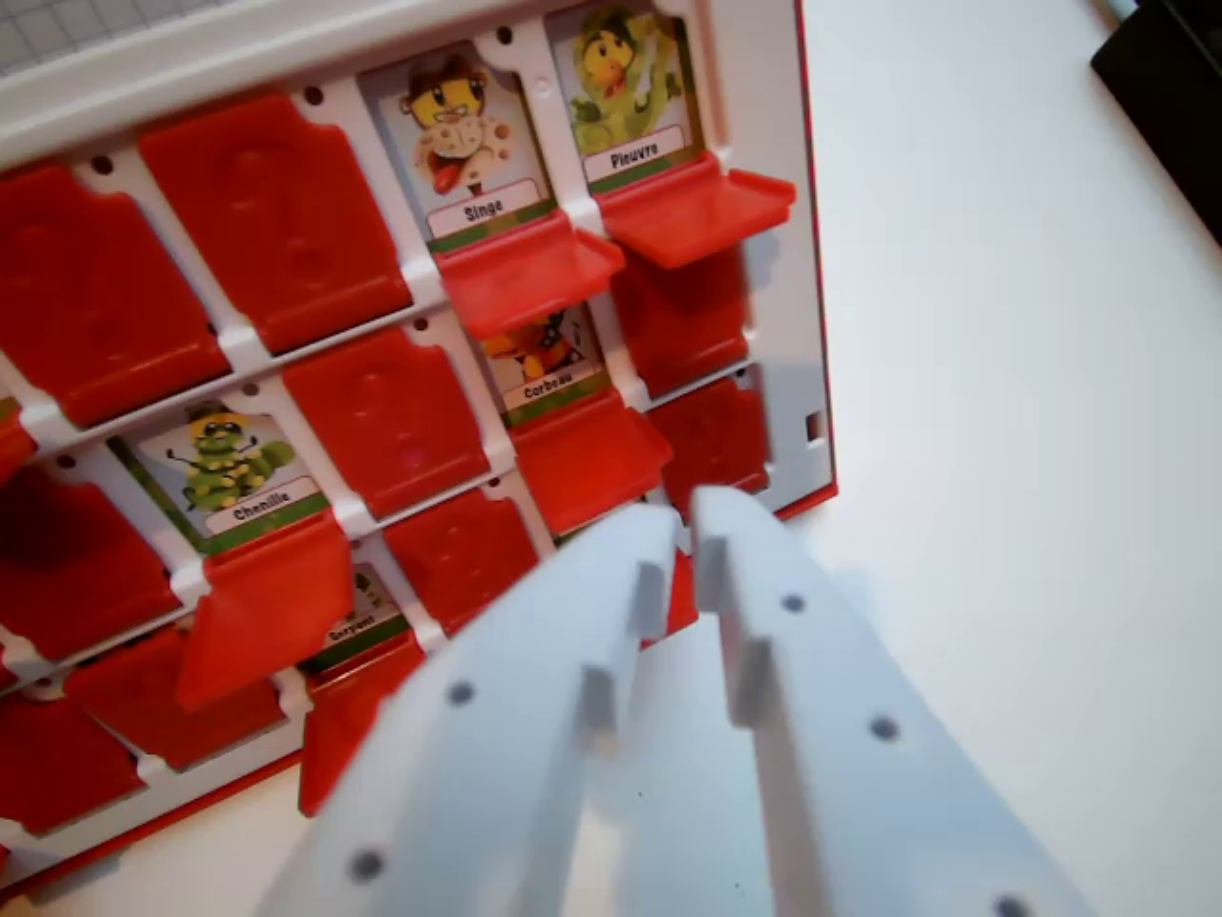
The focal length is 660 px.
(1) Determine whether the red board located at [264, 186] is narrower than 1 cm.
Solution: no
